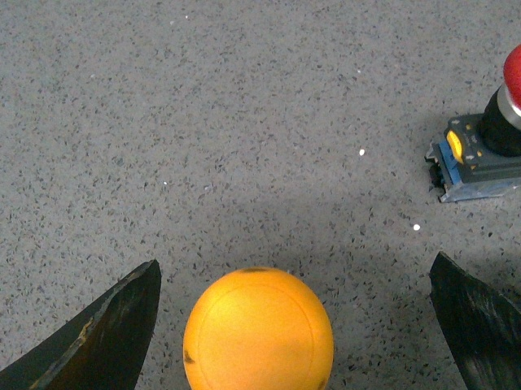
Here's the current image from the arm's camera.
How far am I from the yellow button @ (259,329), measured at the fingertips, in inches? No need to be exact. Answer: approximately 1 in
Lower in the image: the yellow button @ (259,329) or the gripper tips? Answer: the yellow button @ (259,329)
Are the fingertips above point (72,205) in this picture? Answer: no
